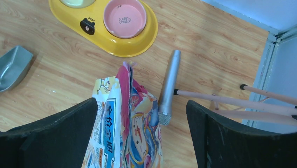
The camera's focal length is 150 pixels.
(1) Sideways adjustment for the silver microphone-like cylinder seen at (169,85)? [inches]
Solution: Roughly 2.8 inches right.
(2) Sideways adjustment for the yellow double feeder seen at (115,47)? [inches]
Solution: Roughly 3.5 inches left.
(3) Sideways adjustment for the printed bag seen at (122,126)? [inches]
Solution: Roughly 0.9 inches left.
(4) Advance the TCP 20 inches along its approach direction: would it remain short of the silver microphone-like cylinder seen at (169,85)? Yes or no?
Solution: no
